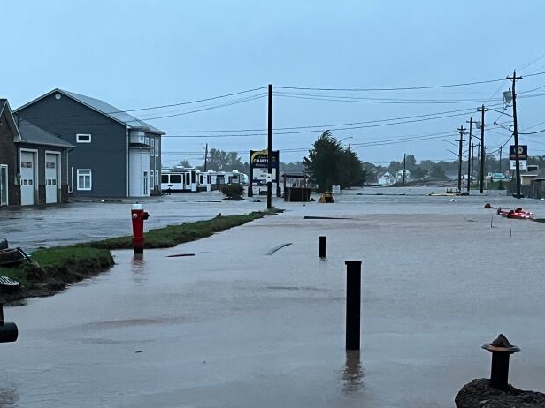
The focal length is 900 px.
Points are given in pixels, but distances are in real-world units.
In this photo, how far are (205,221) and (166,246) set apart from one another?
10.9 m

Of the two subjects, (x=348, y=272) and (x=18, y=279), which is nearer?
(x=348, y=272)

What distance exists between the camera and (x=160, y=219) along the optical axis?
123ft

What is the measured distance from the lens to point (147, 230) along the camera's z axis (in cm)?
2891

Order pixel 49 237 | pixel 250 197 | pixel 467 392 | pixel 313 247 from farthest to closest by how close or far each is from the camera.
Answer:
pixel 250 197 > pixel 49 237 > pixel 313 247 > pixel 467 392

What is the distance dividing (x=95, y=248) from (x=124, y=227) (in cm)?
1210

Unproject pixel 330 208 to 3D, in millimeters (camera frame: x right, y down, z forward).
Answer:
(3226, 273, 50005)

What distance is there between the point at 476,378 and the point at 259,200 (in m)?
63.2

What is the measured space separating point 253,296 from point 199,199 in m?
63.5

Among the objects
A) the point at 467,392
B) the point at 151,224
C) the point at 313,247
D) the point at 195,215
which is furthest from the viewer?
the point at 195,215

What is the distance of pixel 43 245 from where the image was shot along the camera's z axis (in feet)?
70.3

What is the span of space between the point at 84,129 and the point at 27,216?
42.5m

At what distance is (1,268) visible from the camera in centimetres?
1255

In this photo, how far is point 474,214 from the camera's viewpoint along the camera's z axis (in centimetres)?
4150

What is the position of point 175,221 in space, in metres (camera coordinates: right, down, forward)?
(-3.86, 0.69, 35.81)

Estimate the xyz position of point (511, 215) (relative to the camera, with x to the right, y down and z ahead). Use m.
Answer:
(9.78, 0.49, 36.69)

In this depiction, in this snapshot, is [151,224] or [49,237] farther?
[151,224]

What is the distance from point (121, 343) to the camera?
8974mm

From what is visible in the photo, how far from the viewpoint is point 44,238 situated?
24.1m

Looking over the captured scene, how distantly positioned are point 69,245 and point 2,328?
530 inches

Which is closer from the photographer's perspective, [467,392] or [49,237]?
[467,392]

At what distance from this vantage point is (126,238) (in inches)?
850

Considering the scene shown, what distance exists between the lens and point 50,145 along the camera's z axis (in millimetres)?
58902
